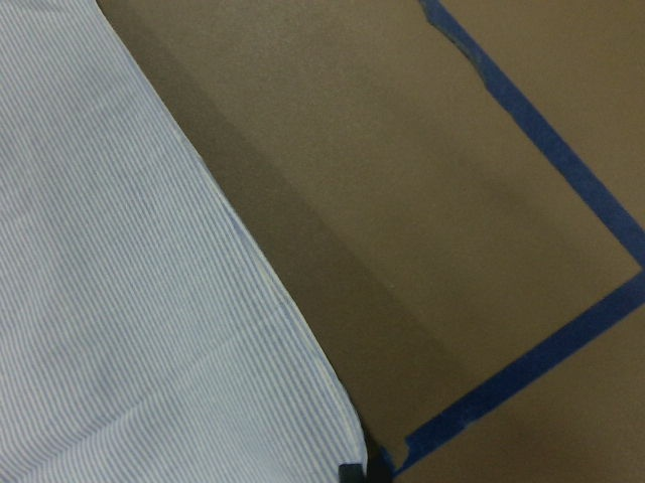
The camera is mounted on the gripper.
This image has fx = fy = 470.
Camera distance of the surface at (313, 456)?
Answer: 17.3 cm
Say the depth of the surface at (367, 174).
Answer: 20.3 cm
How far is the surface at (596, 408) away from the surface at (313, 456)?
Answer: 10.7 cm
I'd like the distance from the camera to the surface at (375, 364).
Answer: 19.0 cm
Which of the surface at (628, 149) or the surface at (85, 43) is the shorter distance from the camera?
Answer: The surface at (628, 149)
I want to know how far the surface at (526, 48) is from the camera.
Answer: 20.0 cm
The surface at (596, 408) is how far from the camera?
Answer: 17.4 cm
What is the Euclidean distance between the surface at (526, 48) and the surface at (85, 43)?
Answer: 21.3 cm
